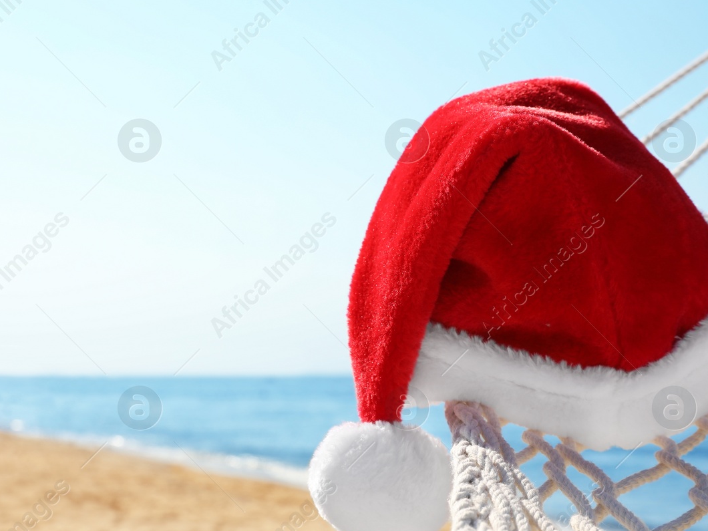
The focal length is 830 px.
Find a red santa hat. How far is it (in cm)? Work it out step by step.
Location: (527, 300)
Edges: (312, 492), (668, 171)
Apparent span = sqrt((668 - 312)**2 + (492 - 171)**2) = 479 px
Real span ~ 32.6 cm
Distance from the camera = focal length * real span / apparent span = 830 * 32.6 / 479 = 56.5 cm
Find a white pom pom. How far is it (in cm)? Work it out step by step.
Location: (382, 483)
Edges: (311, 463), (447, 501)
Apparent span = sqrt((447 - 311)**2 + (501 - 463)**2) = 141 px
Real span ~ 9.4 cm
Distance from the camera = focal length * real span / apparent span = 830 * 9.4 / 141 = 55.3 cm
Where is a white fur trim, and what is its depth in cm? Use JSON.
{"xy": [603, 389], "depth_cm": 55.6}
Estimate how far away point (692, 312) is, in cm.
59.2
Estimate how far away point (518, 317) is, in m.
0.571
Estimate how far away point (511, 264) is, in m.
0.554
